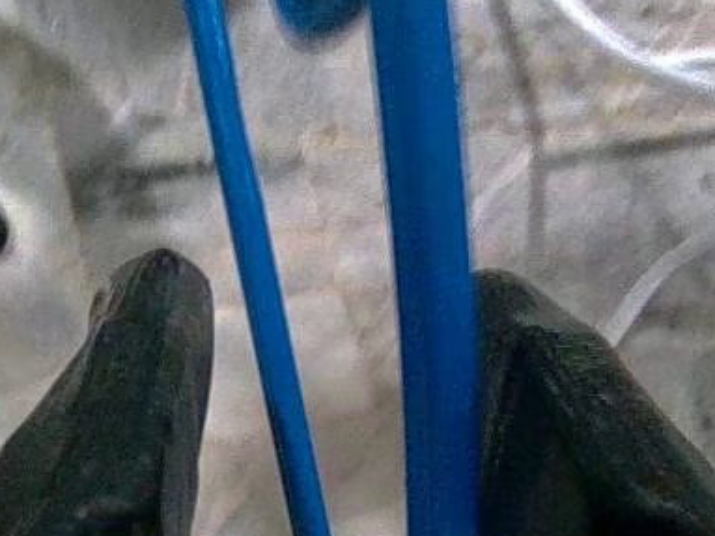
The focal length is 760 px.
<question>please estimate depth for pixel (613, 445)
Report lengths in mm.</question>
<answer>Approximately 63 mm.</answer>
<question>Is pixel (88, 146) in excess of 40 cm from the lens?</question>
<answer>Yes.</answer>
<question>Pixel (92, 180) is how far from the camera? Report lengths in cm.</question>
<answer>Close to 72.1 cm.</answer>
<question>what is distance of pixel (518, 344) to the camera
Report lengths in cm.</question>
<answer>Pixel (518, 344) sits about 7.5 cm away.</answer>
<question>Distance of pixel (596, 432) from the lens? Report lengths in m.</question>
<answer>I'd estimate 0.064 m.</answer>
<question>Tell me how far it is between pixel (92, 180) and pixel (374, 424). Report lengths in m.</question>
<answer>0.414 m or so.</answer>
